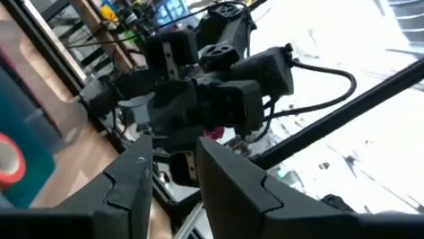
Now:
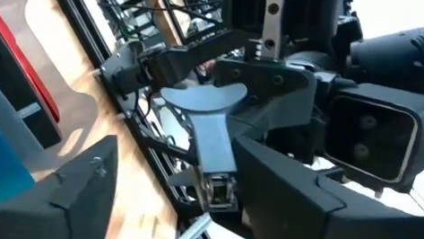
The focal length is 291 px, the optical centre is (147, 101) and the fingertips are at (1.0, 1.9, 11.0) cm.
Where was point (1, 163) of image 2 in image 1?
[31, 148]
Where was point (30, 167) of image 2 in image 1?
[52, 152]
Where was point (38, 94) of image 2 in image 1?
[41, 103]
